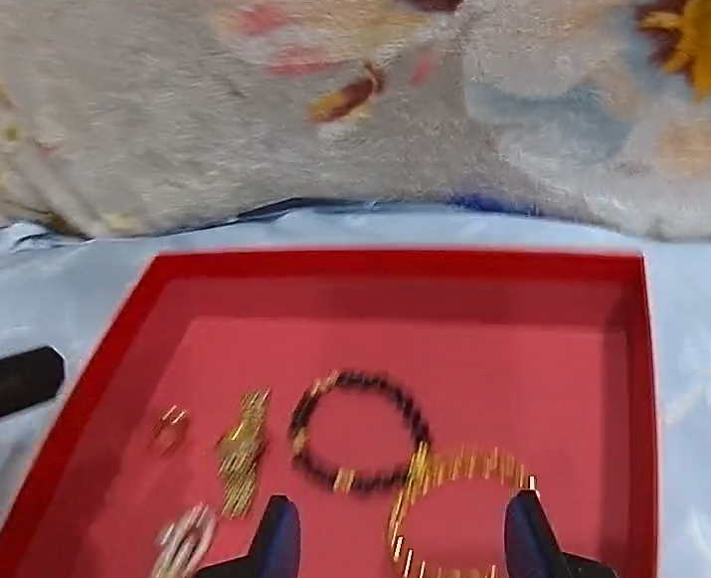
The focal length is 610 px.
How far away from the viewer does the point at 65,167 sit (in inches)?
17.81

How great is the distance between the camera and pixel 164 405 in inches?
11.87

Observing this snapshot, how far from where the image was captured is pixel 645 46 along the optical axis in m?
0.250

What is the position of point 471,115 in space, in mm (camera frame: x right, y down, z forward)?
(62, -95, 323)

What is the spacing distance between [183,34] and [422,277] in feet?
0.671

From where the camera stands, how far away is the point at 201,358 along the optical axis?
0.319m

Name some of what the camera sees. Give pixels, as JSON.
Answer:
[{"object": "shallow red tray", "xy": [637, 390]}, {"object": "gold ribbed bangle", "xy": [458, 524]}]

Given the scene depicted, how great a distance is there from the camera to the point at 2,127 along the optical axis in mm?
442

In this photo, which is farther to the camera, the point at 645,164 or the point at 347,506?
the point at 645,164

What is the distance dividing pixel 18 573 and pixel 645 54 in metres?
0.362

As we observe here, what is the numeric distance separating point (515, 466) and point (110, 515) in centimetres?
18.6

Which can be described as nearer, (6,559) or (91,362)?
(6,559)

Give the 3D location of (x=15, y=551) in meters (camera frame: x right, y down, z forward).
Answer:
(-0.145, 0.104, 0.212)

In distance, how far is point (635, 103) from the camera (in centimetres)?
27.6

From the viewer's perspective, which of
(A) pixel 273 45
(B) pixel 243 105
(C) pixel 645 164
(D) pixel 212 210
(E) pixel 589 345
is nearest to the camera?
(E) pixel 589 345

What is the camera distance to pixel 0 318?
0.403 m

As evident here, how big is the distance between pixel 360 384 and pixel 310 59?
17.9 cm

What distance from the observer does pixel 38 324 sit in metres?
0.390
